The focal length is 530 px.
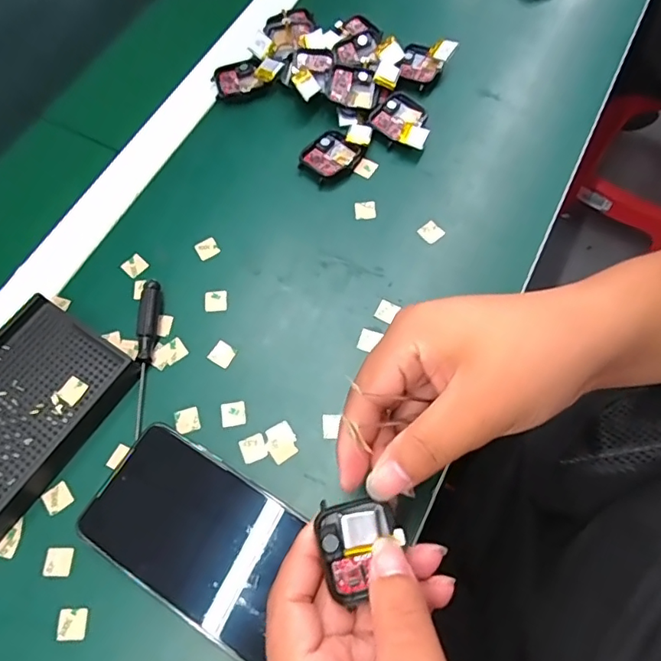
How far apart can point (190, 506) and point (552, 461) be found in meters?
0.246

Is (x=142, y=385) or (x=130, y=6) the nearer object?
(x=142, y=385)

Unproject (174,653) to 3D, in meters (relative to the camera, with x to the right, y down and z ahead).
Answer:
(-0.086, 0.177, 0.290)

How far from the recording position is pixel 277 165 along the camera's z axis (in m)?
0.429

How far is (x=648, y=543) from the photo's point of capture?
286mm

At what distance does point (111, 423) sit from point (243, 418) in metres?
0.086

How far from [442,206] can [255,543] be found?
27.1 cm

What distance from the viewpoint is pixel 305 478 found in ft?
1.072

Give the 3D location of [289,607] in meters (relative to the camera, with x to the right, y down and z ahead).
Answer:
(-0.018, 0.119, 0.228)

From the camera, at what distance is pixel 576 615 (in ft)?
0.986

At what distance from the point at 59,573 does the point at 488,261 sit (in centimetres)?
34.7

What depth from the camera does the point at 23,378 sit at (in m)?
0.343

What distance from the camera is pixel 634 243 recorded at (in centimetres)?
124.1

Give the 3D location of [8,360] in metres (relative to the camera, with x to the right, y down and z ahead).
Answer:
(-0.214, 0.020, 0.347)

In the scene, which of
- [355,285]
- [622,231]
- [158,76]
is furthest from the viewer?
[158,76]

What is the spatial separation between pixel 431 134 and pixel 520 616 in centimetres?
36.4

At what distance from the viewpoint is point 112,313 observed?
378 mm

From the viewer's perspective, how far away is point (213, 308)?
0.377 meters

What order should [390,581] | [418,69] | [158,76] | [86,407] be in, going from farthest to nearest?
[158,76], [418,69], [86,407], [390,581]

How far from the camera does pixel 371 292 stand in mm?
379

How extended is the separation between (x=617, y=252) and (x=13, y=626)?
1316mm

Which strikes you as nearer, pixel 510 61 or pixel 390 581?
pixel 390 581

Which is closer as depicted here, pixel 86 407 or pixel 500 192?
pixel 86 407
